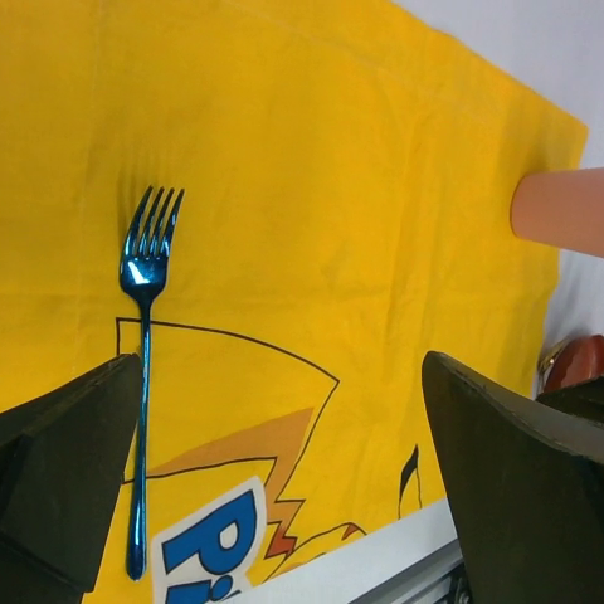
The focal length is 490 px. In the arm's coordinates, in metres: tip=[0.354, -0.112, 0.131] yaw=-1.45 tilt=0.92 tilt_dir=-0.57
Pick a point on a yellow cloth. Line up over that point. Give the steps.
Yellow cloth: at (350, 151)
Spot straight below the gripper: (131, 305)
Gap right in the image ~ 0.143 m
Gap up in the image ~ 0.077 m
Image right, in the arm's axes = (cos(yaw), sin(yaw)) = (cos(-1.45), sin(-1.45)) = (0.121, -0.993)
Image up, in the arm's axes = (-sin(yaw), cos(yaw)) = (0.993, 0.121)
Move = gap right * image right + gap up * image up = 0.143 * (0.121, -0.993) + 0.077 * (0.993, 0.121) = (0.094, -0.133) m
Goal = tip + move = (0.354, -0.112) + (0.094, -0.133) = (0.448, -0.245) m
Length of the move = sqrt(0.094**2 + (-0.133)**2) = 0.163 m
Already lined up (within 0.02 m)? 0.163 >= 0.02, so no
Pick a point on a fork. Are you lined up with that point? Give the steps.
Fork: at (146, 248)
Spot straight below the gripper: (131, 305)
Gap right in the image ~ 0.007 m
Gap up in the image ~ 0.027 m
Image right, in the arm's axes = (cos(yaw), sin(yaw)) = (cos(-1.45), sin(-1.45)) = (0.121, -0.993)
Image up, in the arm's axes = (-sin(yaw), cos(yaw)) = (0.993, 0.121)
Move = gap right * image right + gap up * image up = 0.007 * (0.121, -0.993) + 0.027 * (0.993, 0.121) = (0.028, -0.004) m
Goal = tip + move = (0.354, -0.112) + (0.028, -0.004) = (0.382, -0.116) m
Length of the move = sqrt(0.028**2 + (-0.004)**2) = 0.028 m
Lined up (within 0.02 m)? 0.028 >= 0.02, so no
